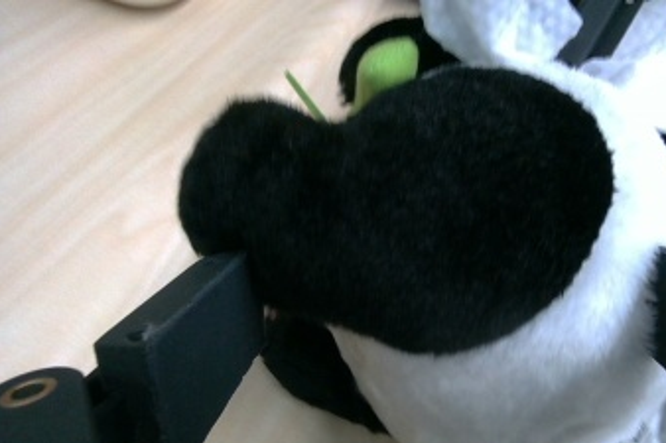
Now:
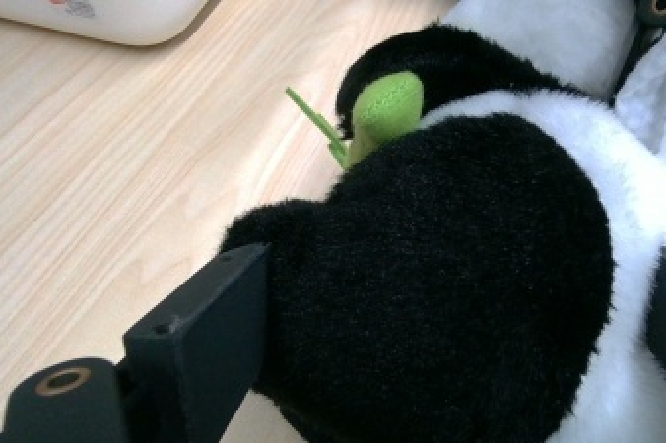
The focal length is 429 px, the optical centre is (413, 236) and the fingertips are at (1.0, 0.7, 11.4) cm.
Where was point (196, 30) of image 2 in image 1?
[190, 1]
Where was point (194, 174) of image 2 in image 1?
[182, 138]
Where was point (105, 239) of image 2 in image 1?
[83, 188]
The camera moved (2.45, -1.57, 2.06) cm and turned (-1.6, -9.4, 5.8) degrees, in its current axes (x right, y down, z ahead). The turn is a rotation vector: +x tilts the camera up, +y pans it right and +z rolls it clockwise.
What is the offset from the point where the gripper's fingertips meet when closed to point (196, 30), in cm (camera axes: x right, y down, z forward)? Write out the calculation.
Match in image 1: (190, 1)
Lens distortion: small
With the camera's turn undone = (190, 1) rotated by (1.6, 9.4, -5.8) degrees = (249, 22)
Parallax in x = 249 - 196 = 53 px
Pixels from centre = 249 - 413 = -164 px
Depth = (focal length * move right - pixels from centre * move ahead) / parallax = (429 * 2.45 - (-164) * 2.06) / 53 = (1051.05 - (-337.84)) / 53 = 1388.89 / 53 = 26.2 cm
Right of the camera: about -13.4 cm
Down from the camera: about -12.7 cm
From the fingertips = (right, down, depth) - fingertips = (-13.4, -12.7, 26.2) - (1.0, 0.7, 11.4) = (-14.4, -13.4, 14.8) cm
Would closing now pinch that exact spot? no
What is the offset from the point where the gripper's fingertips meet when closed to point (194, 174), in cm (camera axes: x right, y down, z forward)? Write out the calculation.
Match in image 1: (182, 138)
Lens distortion: small
With the camera's turn undone = (182, 138) rotated by (1.6, 9.4, -5.8) degrees = (257, 152)
Parallax in x = 257 - 194 = 63 px
Pixels from centre = 257 - 413 = -156 px
Depth = (focal length * move right - pixels from centre * move ahead) / parallax = (429 * 2.45 - (-156) * 2.06) / 63 = (1051.05 - (-321.36)) / 63 = 1372.41 / 63 = 21.8 cm
Right of the camera = (x - centre x) * depth / focal length = (194 - 413) * 21.8 / 429 = -11.1 cm
Down from the camera = (y - centre y) * depth / focal length = (174 - 236) * 21.8 / 429 = -3.2 cm
From the fingertips = (right, down, depth) - fingertips = (-11.1, -3.2, 21.8) - (1.0, 0.7, 11.4) = (-12.1, -3.9, 10.4) cm
Would closing now pinch that exact spot? no
